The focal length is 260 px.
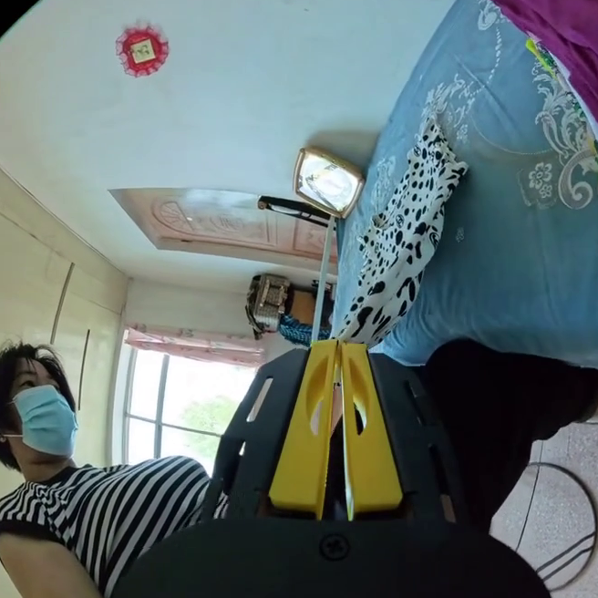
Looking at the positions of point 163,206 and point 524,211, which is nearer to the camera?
point 524,211

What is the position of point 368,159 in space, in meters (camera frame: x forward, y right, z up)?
(1.273, 0.347, 0.773)

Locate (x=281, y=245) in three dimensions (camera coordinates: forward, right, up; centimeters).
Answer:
(260.8, -18.6, 54.1)

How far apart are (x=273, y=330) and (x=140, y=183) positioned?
2269 millimetres

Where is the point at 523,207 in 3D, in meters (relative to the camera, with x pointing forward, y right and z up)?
(0.248, 0.287, 0.141)

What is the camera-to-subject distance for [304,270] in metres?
2.821

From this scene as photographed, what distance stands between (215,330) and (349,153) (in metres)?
3.003

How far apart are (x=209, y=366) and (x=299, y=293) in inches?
72.09

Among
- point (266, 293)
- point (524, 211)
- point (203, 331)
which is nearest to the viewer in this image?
point (524, 211)

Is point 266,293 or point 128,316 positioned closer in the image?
point 266,293

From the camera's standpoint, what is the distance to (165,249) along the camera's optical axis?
2754mm

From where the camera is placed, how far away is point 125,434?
11.019 feet

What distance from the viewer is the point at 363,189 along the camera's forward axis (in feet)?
4.150

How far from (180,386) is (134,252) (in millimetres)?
2073

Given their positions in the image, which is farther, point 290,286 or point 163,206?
point 290,286

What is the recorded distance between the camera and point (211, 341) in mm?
3504

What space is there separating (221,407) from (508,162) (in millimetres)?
4040

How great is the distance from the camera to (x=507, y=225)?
278 mm

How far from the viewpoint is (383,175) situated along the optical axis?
3.189 feet

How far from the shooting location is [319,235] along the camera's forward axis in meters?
2.295

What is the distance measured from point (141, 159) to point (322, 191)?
1227 mm

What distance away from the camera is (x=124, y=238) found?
8.489 ft

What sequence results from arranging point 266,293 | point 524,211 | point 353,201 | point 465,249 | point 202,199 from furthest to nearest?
point 266,293
point 202,199
point 353,201
point 465,249
point 524,211
